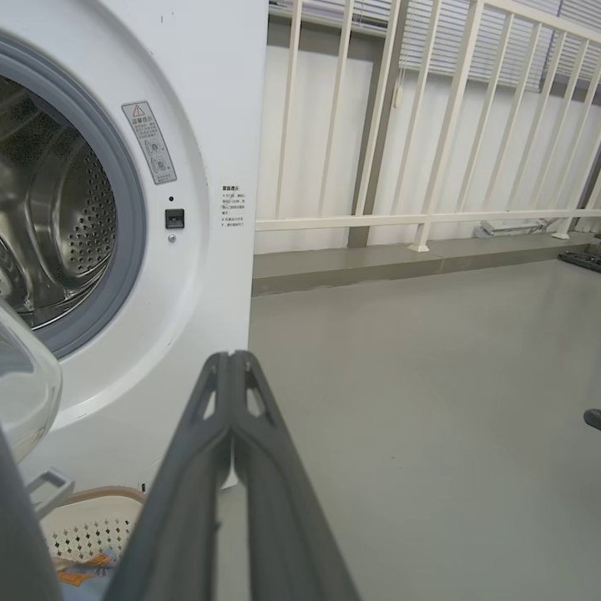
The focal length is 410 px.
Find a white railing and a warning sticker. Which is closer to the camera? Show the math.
White railing: at (564, 138), depth ≈ 187.1 cm
Warning sticker: at (138, 109), depth ≈ 39.1 cm
Depths: 39.1 < 187.1
Closer: warning sticker
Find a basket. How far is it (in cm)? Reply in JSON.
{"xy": [86, 527], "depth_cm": 49.4}
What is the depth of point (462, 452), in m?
0.784
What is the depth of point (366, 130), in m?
1.484
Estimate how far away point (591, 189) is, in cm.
212.2
